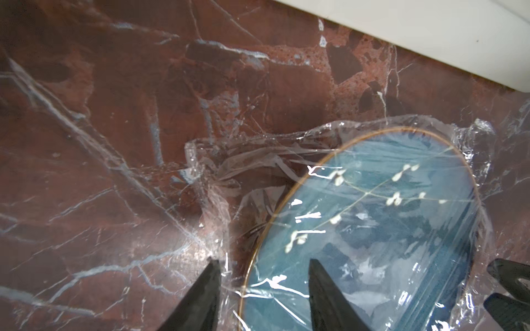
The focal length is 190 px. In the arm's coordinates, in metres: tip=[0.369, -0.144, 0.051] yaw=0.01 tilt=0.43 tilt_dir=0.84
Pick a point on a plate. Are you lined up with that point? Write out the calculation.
Plate: at (379, 210)
Spot straight below the gripper: (247, 231)
Error right in the picture ≈ 0.103 m
Error up in the picture ≈ 0.008 m
Picture right, in the arm's axes = (cos(yaw), sin(yaw)) = (cos(0.01), sin(0.01)) = (1.000, 0.010)
Picture up, in the arm's axes = (-sin(yaw), cos(yaw)) = (-0.010, 1.000)
Move = error right × picture right + error up × picture up = 0.103 × (1.000, 0.010) + 0.008 × (-0.010, 1.000) = (0.103, 0.009) m
New position = tip + move = (0.369, -0.144) + (0.103, 0.009) = (0.472, -0.135) m
Distance to move = √(0.103² + 0.009²) = 0.103 m
Lined up (within 0.02 m)? 0.103 ≥ 0.02, so no
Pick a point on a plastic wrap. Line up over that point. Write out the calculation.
Plastic wrap: at (361, 197)
Spot straight below the gripper: (247, 231)
Error right in the picture ≈ 0.085 m
Error up in the picture ≈ 0.020 m
Picture right, in the arm's axes = (cos(yaw), sin(yaw)) = (cos(0.01), sin(0.01)) = (1.000, 0.010)
Picture up, in the arm's axes = (-sin(yaw), cos(yaw)) = (-0.010, 1.000)
Move = error right × picture right + error up × picture up = 0.085 × (1.000, 0.010) + 0.020 × (-0.010, 1.000) = (0.085, 0.021) m
New position = tip + move = (0.369, -0.144) + (0.085, 0.021) = (0.454, -0.123) m
Distance to move = √(0.085² + 0.021²) = 0.088 m
Lined up already (within 0.02 m)? 0.088 ≥ 0.02, so no
